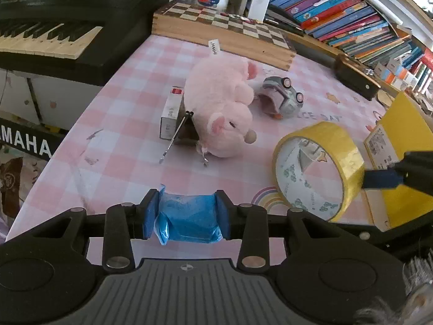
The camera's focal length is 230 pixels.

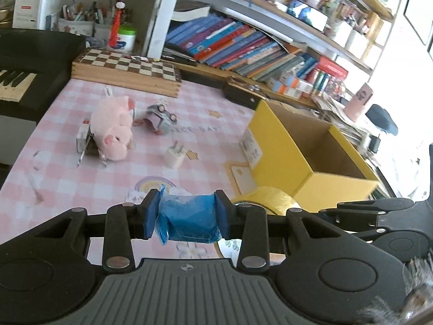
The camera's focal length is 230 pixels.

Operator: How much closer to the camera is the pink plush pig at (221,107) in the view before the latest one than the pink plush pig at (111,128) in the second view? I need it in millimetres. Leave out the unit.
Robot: 130
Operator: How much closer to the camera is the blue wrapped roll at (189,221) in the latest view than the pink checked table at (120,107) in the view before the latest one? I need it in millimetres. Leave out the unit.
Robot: 147
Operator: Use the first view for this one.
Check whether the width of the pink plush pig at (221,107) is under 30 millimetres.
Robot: No
